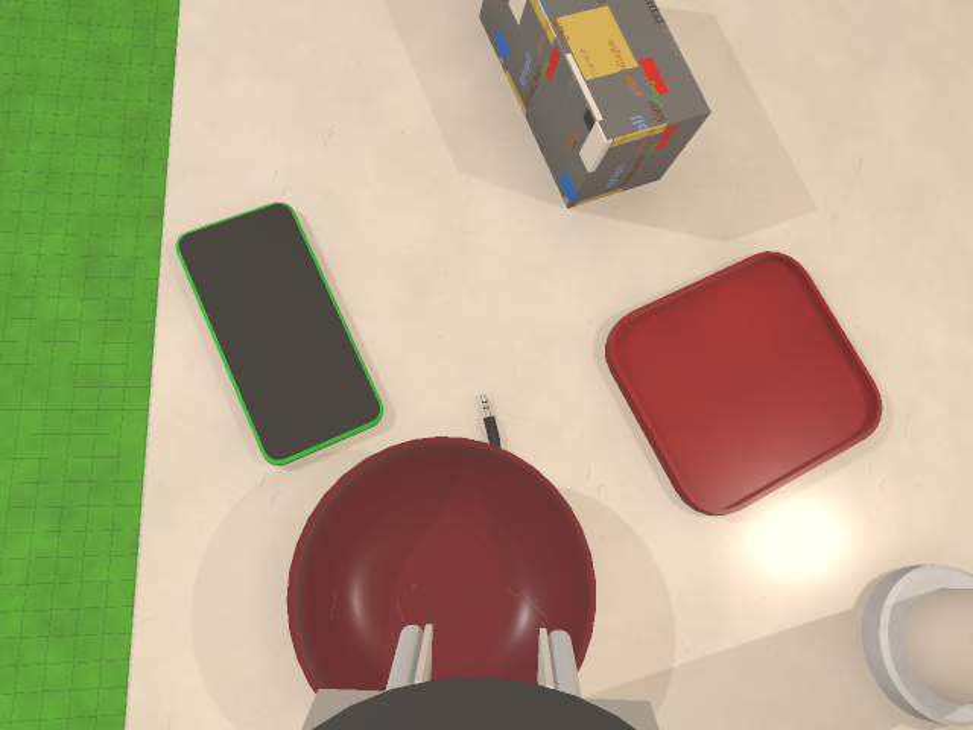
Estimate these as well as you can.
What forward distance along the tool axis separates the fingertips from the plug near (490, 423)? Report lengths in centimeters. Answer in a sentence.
Ignoring sideways offset, the plug near (490, 423) is ahead of the fingertips along the gripper's axis by 29.5 centimeters.
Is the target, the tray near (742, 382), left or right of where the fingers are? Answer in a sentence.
In this image, the tray near (742, 382) sits on the gripper's right.
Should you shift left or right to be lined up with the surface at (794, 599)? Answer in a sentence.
To reach the surface at (794, 599), the hand has to go right.
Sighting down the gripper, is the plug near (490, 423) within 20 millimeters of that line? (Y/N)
Y
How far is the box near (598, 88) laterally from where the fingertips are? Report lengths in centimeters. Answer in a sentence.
Relative to the jaws, the side-to-side position of the box near (598, 88) is 6.0 centimeters to the right.
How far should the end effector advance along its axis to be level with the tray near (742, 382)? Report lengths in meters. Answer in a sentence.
Counting only the direction the gripper points, the tray near (742, 382) is ahead of the jaw tips by 0.340 meters.
